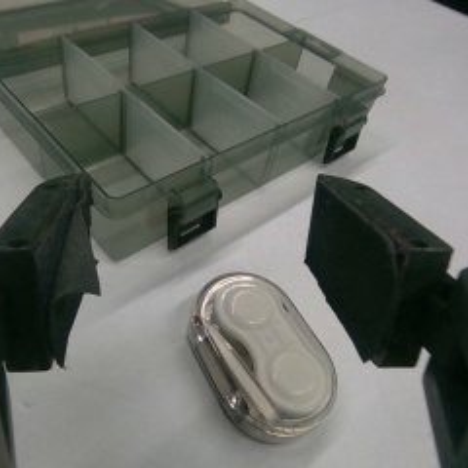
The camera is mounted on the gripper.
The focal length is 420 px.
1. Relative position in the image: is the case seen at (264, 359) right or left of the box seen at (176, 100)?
right
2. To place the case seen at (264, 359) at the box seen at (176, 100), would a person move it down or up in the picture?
up
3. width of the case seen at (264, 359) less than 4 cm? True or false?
False
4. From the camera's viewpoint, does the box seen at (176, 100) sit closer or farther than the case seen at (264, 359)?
farther
